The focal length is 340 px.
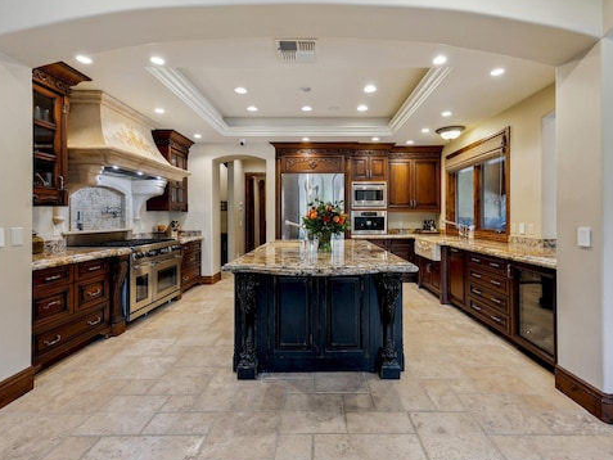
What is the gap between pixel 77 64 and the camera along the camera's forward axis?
308 centimetres

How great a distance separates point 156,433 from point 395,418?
1.42 metres

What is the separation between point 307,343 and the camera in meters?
2.76

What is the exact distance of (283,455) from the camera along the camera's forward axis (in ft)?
5.92

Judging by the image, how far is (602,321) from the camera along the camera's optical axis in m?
2.06

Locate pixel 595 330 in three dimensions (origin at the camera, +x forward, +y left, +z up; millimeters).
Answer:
(2105, -1841, -637)

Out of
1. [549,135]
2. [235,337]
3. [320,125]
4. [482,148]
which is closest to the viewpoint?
[235,337]

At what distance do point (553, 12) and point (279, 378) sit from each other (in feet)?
10.2

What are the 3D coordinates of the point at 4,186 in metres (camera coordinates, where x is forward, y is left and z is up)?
(2.31, 2.02, 0.29)

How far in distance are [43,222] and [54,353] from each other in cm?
136

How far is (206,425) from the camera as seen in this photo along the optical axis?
2.08 metres

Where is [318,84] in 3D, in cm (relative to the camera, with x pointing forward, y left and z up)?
(398, -15, 176)

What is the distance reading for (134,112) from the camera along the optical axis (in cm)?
442

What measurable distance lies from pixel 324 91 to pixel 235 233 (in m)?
4.52

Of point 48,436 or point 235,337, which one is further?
point 235,337

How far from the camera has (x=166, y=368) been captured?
2896 mm

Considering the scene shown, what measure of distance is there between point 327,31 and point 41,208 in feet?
10.7

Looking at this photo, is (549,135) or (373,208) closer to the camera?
(549,135)

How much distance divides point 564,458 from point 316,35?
114 inches

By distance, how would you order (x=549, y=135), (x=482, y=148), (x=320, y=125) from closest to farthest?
1. (x=549, y=135)
2. (x=482, y=148)
3. (x=320, y=125)

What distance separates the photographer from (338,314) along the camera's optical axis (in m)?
2.74

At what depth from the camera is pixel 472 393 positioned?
240cm

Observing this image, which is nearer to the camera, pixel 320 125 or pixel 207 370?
pixel 207 370
